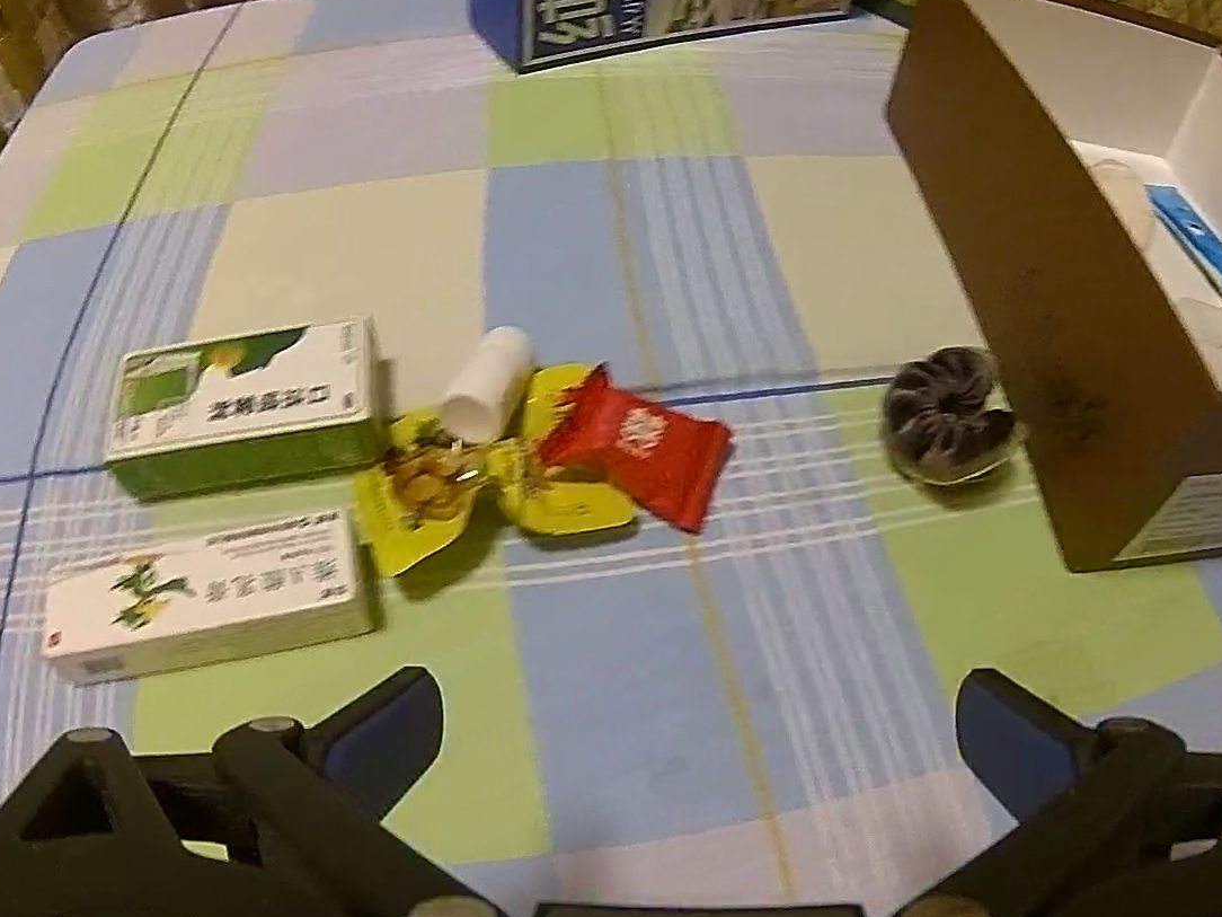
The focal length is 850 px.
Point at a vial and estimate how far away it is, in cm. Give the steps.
Position in the image: (489, 385)
Edges: (456, 374), (518, 403)
Apparent size = √((518 − 456)² + (403 − 374)²) = 68 px
Real size ≈ 2.6 cm
Depth = focal length × real size / apparent size = 850 × 2.6 / 68 = 32.5 cm
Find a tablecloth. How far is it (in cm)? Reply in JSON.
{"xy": [608, 232], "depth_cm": 41.4}
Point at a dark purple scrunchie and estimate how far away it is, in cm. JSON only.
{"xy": [947, 419], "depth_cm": 33.2}
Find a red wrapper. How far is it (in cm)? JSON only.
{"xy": [636, 452], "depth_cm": 31.6}
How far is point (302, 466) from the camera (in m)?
0.307
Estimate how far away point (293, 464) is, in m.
0.305
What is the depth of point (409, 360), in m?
0.353
